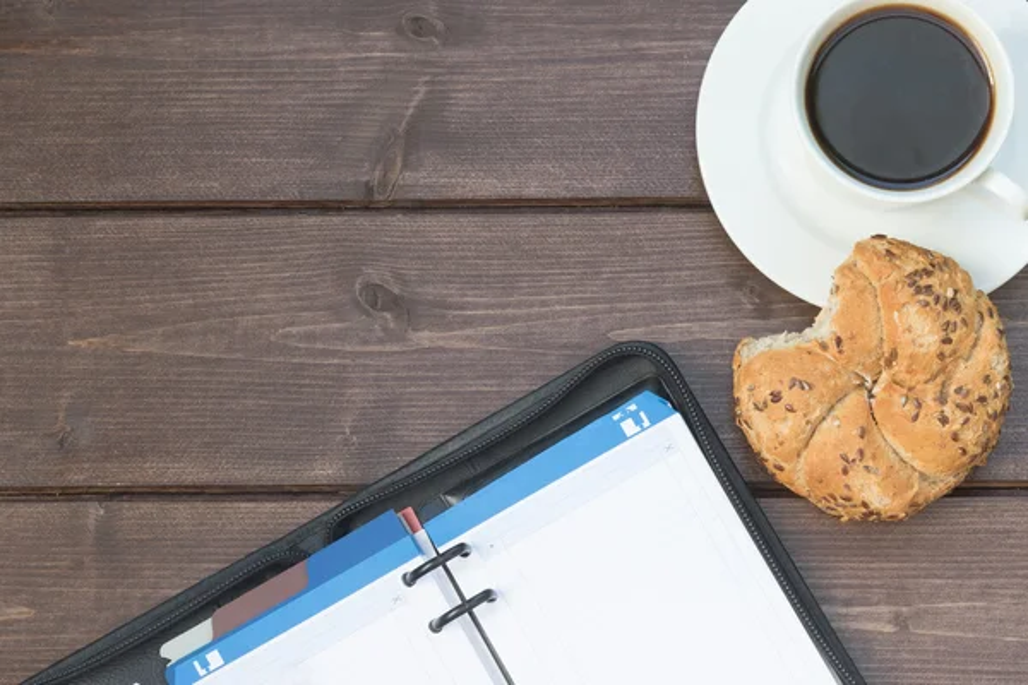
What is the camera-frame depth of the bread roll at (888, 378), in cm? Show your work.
Edges: (774, 477), (988, 296)
Real size across the view: about 10.9 cm
Apparent size = sqrt((988 - 774)^2 + (477 - 296)^2) = 280 px
Focal length: about 2400 px
Distance from the camera = focal length * real size / apparent size = 2400 * 10.9 / 280 = 93.4 cm
